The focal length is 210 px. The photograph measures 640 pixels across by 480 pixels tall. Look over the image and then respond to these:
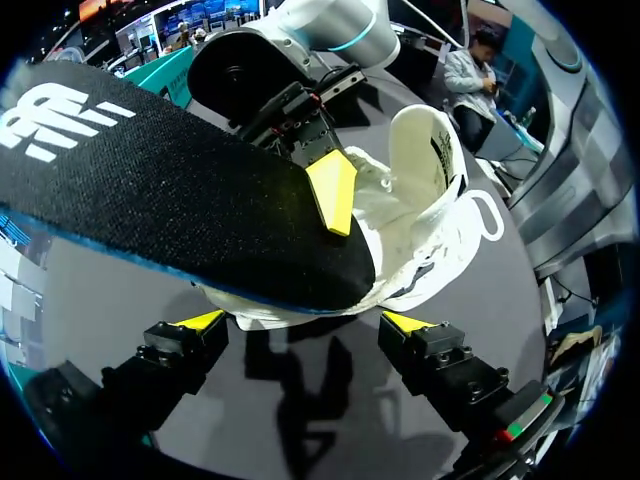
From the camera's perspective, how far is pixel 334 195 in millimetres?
98

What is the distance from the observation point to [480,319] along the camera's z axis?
0.19 m

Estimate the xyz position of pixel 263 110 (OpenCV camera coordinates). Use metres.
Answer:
(-0.036, -0.094, 0.132)

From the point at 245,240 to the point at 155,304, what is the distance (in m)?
0.21

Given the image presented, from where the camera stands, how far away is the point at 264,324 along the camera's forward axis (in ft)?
0.59

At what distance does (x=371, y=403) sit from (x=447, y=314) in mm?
126

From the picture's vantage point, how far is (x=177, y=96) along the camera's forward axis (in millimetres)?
309

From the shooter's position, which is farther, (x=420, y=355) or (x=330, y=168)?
(x=330, y=168)

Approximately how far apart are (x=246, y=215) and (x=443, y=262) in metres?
0.17

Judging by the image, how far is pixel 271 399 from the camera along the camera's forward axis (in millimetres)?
151

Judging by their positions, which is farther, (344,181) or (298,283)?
(344,181)

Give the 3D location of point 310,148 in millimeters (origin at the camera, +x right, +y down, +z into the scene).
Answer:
(-1, -49, 109)

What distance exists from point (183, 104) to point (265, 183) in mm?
477

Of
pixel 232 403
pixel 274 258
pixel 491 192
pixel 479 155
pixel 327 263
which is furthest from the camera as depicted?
pixel 479 155

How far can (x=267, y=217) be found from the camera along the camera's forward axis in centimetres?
7.2

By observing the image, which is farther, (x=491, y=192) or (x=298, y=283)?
(x=491, y=192)

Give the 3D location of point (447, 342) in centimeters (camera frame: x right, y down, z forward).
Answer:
(5.5, 4.2, 6.5)

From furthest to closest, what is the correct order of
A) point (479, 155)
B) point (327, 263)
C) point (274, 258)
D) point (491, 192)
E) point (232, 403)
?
point (479, 155) → point (491, 192) → point (232, 403) → point (327, 263) → point (274, 258)

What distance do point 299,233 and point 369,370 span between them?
0.538 ft

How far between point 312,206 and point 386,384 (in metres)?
0.18

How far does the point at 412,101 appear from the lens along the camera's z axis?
413 mm

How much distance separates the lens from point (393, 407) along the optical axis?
14.7 centimetres

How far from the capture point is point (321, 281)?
0.270 ft
